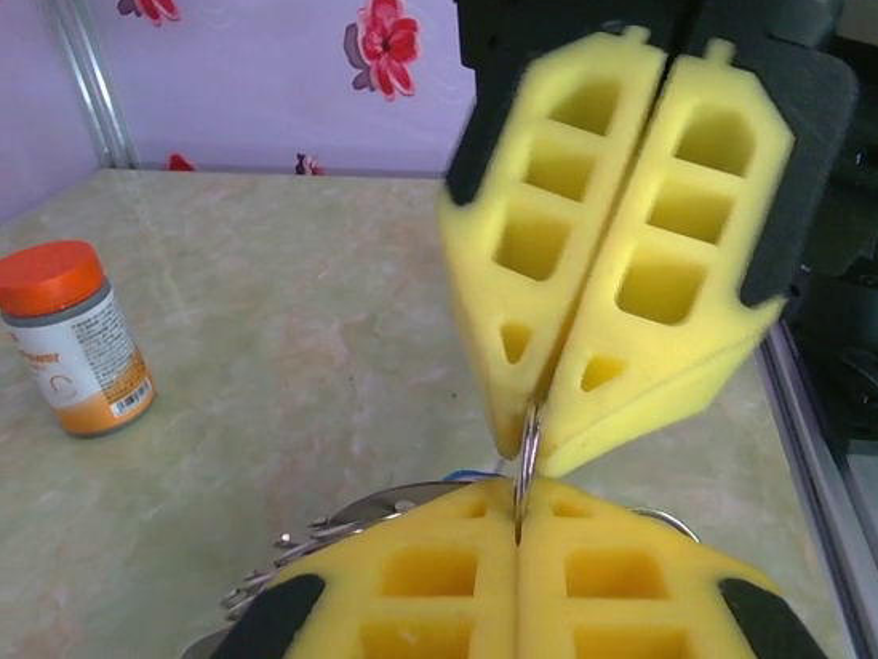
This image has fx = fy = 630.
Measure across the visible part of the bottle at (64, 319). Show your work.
True size: about 11.5 cm
Opposite edges: (32, 246), (113, 429)
Size in pixels = sqrt((113 - 32)^2 + (429 - 246)^2) = 200 px
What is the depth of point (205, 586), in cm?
29.3
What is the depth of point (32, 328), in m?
0.331
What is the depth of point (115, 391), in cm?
36.8
